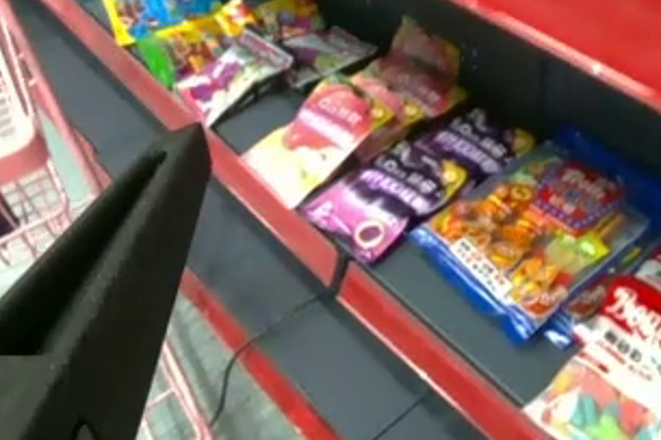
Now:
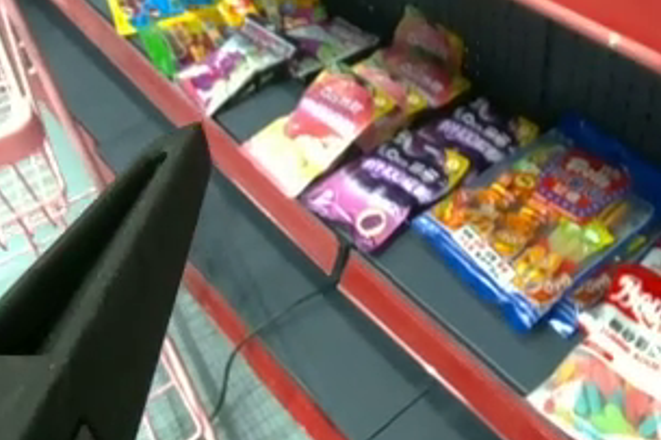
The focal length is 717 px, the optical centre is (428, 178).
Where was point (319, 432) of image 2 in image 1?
[318, 438]
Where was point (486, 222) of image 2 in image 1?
[483, 234]
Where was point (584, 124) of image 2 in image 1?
[579, 135]
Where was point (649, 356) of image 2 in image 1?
[643, 368]
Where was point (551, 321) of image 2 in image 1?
[547, 333]
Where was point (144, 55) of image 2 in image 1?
[143, 65]
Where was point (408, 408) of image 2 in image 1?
[405, 415]
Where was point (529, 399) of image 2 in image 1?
[526, 410]
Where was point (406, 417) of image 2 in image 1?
[403, 423]
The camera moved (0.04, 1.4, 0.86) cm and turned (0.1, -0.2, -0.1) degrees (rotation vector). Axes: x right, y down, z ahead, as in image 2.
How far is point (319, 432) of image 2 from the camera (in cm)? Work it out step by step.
In image 1: (318, 438)
Lens distortion: small
Without the rotation = (318, 438) rotated by (-0.1, 0.2, 0.1) degrees = (320, 439)
Shift in y = 439 - 432 = 7 px, too small to triangulate
Estimated depth ~ 102.5 cm
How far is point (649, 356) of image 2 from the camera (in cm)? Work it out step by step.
In image 1: (643, 368)
Lens distortion: small
Without the rotation = (643, 368) rotated by (-0.1, 0.2, 0.1) degrees = (645, 370)
Shift in y = 370 - 356 = 14 px
Pixels from centre = 370 - 178 = 192 px
Depth = (focal length * move down - pixels from centre * move ahead) / shift = (717 * 1.4 - 192 * 0.86) / 14 = (1003.8 - 165.12) / 14 = 838.68 / 14 = 59.9 cm
